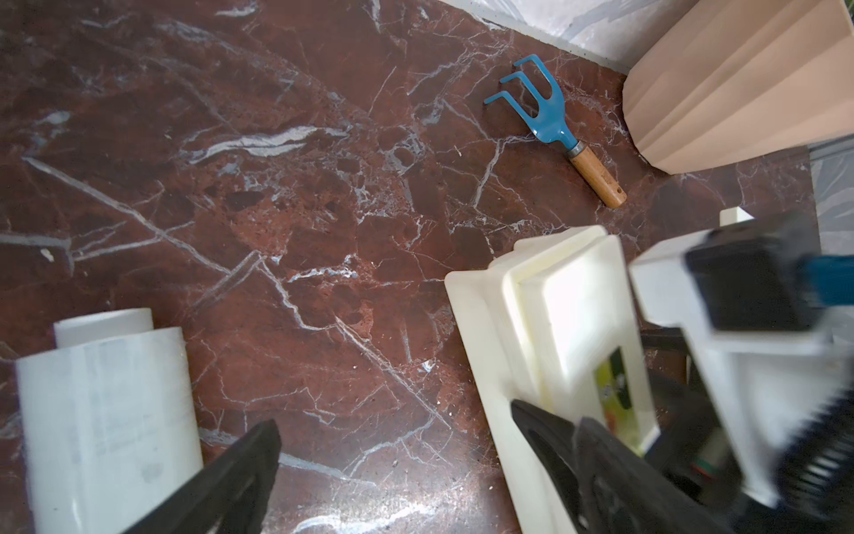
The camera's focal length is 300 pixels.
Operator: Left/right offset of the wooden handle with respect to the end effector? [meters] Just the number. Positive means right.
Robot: 0.182
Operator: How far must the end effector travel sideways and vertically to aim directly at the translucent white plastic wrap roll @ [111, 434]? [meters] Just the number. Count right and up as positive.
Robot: (-0.162, -0.055)
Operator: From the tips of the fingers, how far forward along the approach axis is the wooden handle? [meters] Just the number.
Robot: 0.290
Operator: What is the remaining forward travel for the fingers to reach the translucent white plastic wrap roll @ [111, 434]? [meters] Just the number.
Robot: 0.039
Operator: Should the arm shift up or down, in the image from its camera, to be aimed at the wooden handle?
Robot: up
